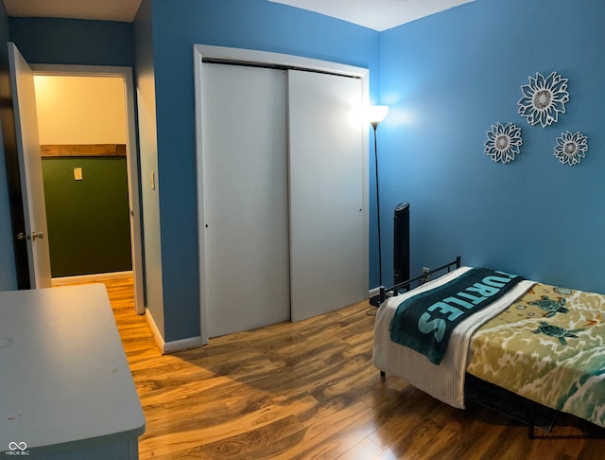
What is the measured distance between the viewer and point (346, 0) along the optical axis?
10.8 ft

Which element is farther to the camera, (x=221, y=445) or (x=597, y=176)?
(x=597, y=176)

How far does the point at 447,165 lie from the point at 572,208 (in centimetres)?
100

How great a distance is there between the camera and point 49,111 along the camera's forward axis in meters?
4.86

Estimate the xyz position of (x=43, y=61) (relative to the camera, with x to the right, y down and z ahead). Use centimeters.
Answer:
(-206, -134, 347)

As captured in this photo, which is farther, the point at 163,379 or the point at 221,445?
the point at 163,379

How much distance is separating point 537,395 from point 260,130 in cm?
252

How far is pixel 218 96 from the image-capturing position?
10.5ft

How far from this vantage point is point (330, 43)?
3666 millimetres

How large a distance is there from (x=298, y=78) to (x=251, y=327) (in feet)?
6.74

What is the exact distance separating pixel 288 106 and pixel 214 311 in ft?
5.67

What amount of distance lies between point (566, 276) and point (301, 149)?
2.15 m

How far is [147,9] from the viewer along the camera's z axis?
2967 millimetres

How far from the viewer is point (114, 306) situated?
4258 millimetres

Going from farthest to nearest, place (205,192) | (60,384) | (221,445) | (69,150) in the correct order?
(69,150)
(205,192)
(221,445)
(60,384)

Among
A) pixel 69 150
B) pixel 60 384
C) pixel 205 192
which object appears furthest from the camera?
pixel 69 150

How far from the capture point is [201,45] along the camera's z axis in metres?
3.03

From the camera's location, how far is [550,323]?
2441 mm

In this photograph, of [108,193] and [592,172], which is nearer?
[592,172]

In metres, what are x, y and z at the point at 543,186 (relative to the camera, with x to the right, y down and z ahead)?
(1.66, -0.30, 3.01)

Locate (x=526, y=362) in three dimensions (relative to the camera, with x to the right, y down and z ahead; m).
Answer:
(1.09, 0.64, 2.12)

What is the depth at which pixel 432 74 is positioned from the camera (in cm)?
363

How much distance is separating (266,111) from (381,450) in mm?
2484
